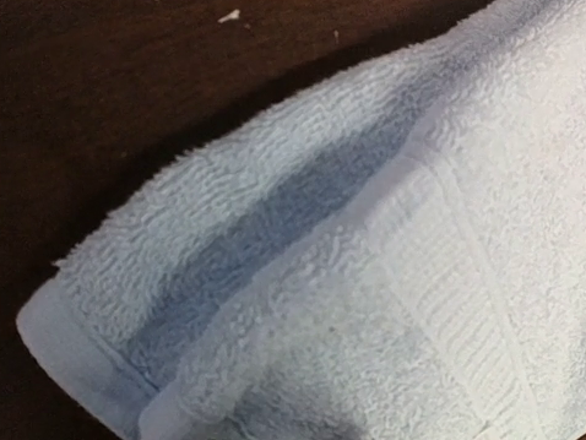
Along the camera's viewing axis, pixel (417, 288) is 94 millimeters out.
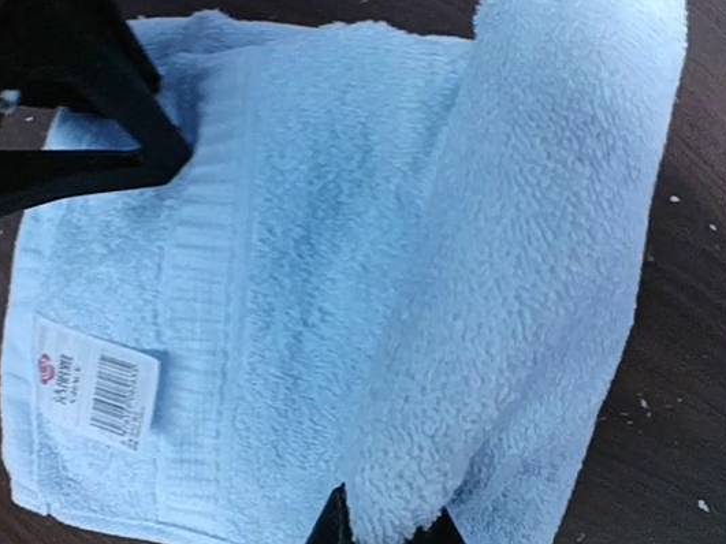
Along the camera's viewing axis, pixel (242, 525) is 126 millimeters out.
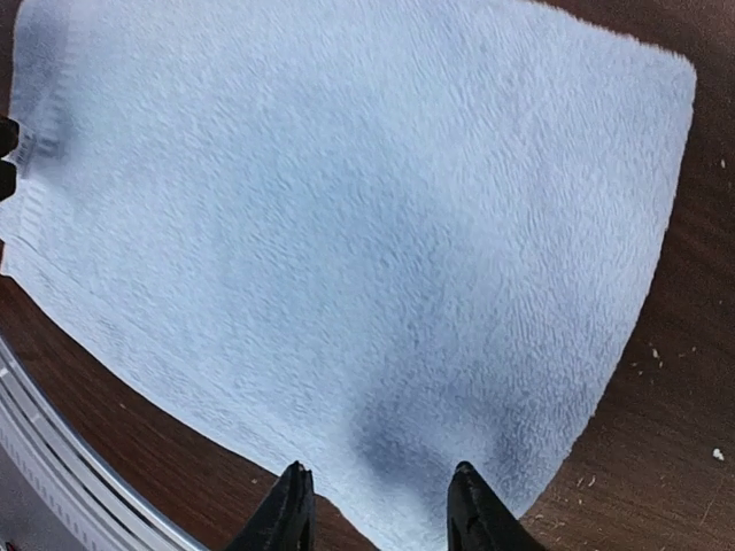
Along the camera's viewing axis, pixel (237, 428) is 149 millimeters out.
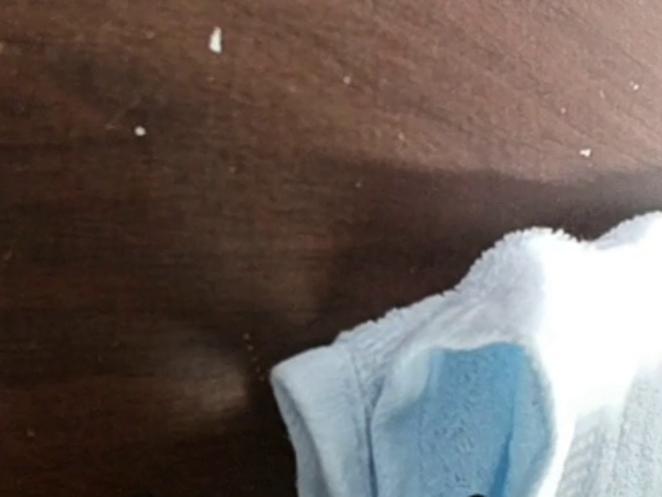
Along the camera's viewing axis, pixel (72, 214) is 81 millimeters out.
